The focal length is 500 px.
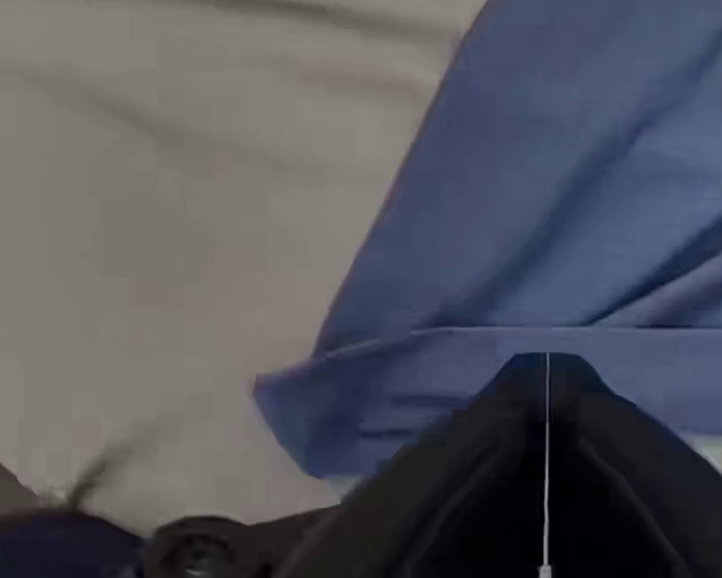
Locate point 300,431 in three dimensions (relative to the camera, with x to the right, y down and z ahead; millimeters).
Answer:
(-29, 63, 224)

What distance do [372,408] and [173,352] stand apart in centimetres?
9.4

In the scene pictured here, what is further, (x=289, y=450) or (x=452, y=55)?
(x=452, y=55)

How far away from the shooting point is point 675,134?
247 millimetres

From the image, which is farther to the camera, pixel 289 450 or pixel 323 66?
pixel 323 66

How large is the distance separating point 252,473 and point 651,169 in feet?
0.85

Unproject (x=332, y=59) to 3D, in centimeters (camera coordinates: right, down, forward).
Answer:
(-2.2, -12.8, 27.1)

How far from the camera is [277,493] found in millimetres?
216

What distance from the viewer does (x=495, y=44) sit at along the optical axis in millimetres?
271

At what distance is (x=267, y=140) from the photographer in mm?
263

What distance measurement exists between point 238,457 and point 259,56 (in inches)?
8.28

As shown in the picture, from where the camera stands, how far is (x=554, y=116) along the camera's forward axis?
9.96 inches

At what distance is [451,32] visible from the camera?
273mm

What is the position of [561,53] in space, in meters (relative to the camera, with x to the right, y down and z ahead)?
(0.120, -0.146, 0.268)

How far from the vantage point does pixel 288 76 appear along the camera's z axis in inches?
10.63

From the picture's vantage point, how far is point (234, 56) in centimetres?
27.7

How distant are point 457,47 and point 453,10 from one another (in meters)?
0.03

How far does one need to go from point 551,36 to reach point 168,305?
272 millimetres

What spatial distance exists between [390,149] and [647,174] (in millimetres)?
146

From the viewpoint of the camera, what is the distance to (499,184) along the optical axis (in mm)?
244
